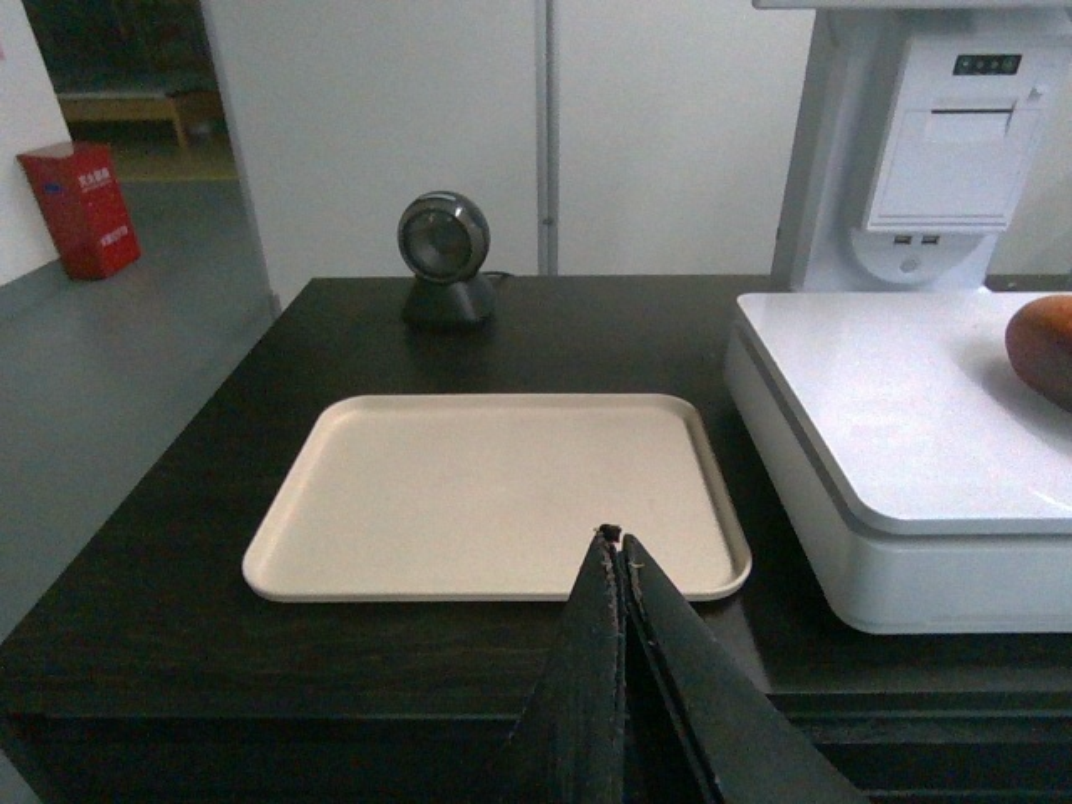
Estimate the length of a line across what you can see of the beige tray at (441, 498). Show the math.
True size ~ 30.3 cm
Edges: (277, 498), (727, 498)
Apparent size = 727 - 277 = 450 px
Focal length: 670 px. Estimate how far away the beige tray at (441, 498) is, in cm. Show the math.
Distance from the camera = focal length * true size / apparent size = 670 * 30.3 / 450 = 45.1 cm
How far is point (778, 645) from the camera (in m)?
0.354
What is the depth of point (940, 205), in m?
0.550
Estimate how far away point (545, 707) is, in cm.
6.8
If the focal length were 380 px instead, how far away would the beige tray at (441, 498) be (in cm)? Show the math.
Distance from the camera = focal length * true size / apparent size = 380 * 30.3 / 450 = 25.6 cm
